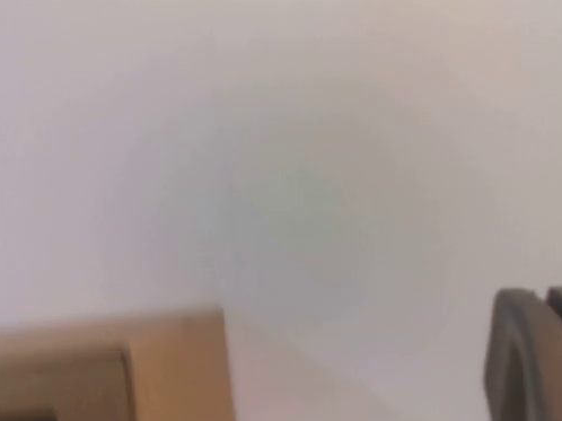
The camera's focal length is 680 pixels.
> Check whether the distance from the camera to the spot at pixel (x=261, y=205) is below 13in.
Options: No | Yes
No
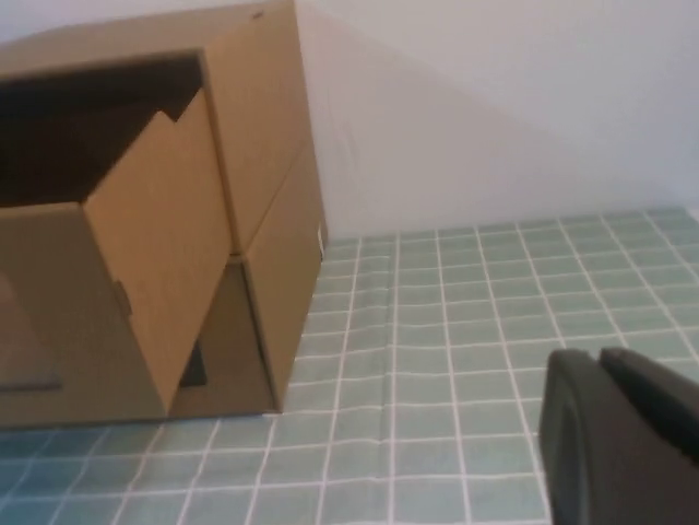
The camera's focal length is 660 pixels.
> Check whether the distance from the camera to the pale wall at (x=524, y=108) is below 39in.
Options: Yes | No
Yes
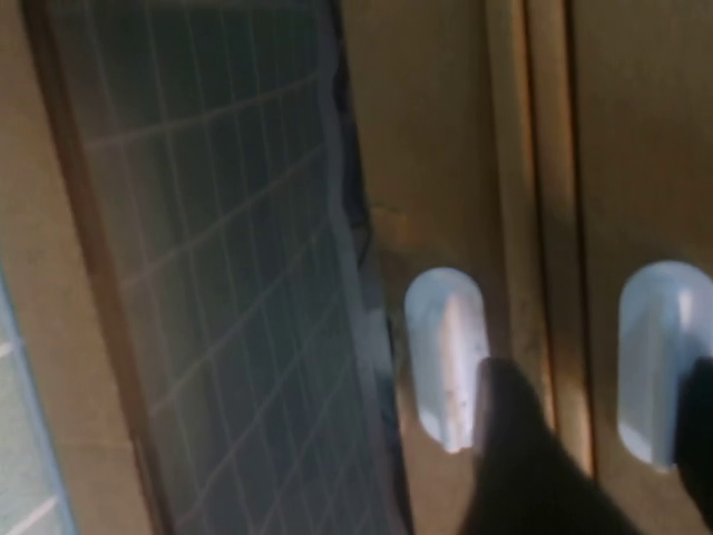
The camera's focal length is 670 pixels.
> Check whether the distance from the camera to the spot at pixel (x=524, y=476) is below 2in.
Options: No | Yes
No
